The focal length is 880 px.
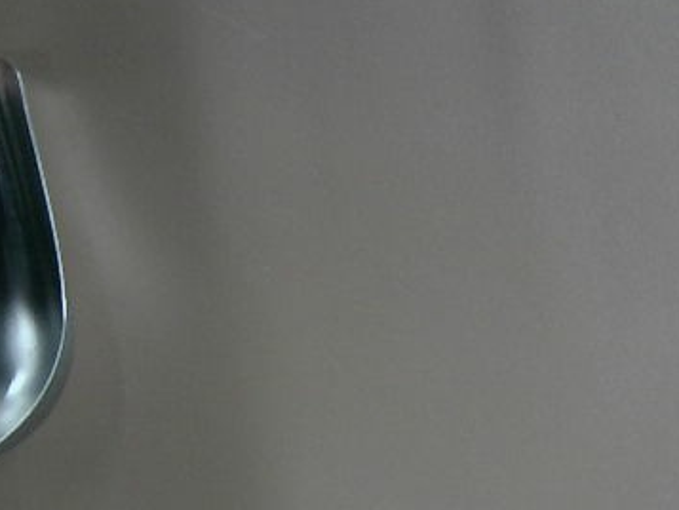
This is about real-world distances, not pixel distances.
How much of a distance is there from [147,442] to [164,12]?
160 millimetres

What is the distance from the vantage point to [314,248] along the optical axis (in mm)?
335

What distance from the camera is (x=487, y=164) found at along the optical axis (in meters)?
0.329

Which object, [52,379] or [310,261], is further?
[310,261]

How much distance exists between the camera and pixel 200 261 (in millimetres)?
339

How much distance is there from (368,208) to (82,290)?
111mm

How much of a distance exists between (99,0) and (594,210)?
0.198 meters

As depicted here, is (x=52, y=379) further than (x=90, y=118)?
No

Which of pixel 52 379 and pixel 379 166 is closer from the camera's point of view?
pixel 52 379

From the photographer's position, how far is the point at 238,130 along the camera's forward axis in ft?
1.108

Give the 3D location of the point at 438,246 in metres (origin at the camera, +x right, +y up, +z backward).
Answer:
(0.037, 0.003, -0.331)

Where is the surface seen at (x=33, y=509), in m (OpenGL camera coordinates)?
(-0.116, -0.097, -0.344)

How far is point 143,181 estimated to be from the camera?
0.341 meters

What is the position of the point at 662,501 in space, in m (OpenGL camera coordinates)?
(0.124, -0.095, -0.321)

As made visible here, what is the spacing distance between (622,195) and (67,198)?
20.7 centimetres

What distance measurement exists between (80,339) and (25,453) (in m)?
0.049

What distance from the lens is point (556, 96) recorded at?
0.327 meters

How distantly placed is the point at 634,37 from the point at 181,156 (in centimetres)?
17.4

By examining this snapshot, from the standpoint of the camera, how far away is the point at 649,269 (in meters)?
0.323

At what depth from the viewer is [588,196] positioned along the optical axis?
325 mm

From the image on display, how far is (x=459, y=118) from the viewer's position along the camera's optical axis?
0.330 meters
